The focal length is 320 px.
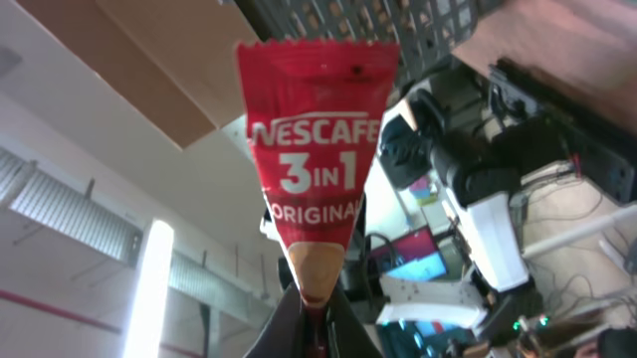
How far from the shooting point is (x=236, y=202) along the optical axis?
8.356 feet

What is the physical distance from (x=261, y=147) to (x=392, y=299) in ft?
1.564

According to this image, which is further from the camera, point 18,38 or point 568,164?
point 18,38

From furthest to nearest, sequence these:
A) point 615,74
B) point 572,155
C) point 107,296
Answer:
point 107,296 > point 572,155 > point 615,74

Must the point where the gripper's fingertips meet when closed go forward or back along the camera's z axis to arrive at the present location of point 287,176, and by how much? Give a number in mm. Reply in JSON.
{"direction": "back", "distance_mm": 31}

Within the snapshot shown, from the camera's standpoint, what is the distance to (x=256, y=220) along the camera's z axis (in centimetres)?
269.3

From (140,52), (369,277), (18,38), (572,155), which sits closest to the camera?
(572,155)

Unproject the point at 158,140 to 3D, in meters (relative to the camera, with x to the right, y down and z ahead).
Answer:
(-1.025, -0.243, 2.104)

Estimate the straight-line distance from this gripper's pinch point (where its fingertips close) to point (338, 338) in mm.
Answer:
34

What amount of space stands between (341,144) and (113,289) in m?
2.479

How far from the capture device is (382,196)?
2.884m

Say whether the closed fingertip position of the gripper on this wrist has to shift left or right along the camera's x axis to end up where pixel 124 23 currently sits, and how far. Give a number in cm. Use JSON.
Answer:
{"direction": "left", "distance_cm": 39.2}

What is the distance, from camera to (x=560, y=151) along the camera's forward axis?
0.349 m

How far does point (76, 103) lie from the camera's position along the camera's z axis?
1855 millimetres

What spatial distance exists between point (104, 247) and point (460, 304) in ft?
6.586

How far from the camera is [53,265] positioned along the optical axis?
1.806m

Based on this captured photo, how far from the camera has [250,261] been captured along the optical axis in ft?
9.692

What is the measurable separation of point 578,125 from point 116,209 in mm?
2284

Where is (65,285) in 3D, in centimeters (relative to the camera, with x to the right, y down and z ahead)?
(-143.8, 62.1, 183.6)

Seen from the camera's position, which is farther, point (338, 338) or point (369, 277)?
point (369, 277)

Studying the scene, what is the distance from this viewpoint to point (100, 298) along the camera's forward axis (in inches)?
77.57

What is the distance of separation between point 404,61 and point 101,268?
2282mm

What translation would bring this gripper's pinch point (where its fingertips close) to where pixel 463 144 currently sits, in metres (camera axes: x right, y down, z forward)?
(0.170, -0.073, 0.274)

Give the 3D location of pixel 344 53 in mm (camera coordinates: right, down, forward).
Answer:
(5, -22, 56)

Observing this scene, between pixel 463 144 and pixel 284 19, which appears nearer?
pixel 284 19

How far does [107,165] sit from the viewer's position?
2116 mm

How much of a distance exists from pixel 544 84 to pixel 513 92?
35mm
